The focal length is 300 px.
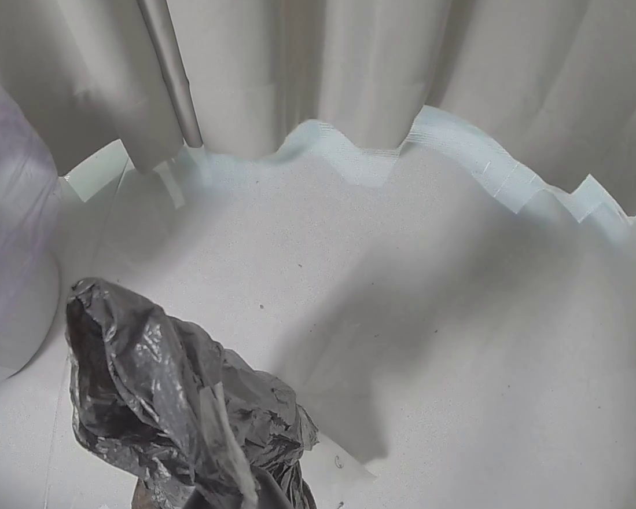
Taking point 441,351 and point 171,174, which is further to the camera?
point 171,174

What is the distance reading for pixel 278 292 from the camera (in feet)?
0.897

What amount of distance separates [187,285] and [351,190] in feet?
0.697

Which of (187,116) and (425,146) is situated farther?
(425,146)

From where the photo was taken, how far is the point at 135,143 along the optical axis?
0.878 feet

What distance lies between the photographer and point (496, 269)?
0.324m

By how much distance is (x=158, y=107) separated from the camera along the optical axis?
0.255 m

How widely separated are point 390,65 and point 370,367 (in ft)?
0.904

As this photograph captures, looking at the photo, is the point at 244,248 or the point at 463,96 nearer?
the point at 244,248

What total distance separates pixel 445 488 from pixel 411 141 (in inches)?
16.10

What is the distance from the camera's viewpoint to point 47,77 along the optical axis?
0.724ft

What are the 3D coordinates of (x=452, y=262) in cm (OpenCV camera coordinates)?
(14.3, 0.5, 31.9)

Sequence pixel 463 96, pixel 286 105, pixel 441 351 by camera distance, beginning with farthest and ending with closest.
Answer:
pixel 463 96 > pixel 286 105 > pixel 441 351

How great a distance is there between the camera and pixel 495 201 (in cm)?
38.6

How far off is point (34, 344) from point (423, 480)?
372 millimetres

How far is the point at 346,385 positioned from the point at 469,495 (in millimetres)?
144

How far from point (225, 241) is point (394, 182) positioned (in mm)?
213

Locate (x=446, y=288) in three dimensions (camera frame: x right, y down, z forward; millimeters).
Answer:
(129, 30, 301)

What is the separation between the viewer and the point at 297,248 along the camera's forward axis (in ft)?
0.993

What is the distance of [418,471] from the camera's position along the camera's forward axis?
203 millimetres

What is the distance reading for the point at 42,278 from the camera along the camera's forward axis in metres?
0.204

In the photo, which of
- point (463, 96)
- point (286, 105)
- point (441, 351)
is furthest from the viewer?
point (463, 96)

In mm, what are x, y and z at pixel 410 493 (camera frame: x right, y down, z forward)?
(85, 178, 192)
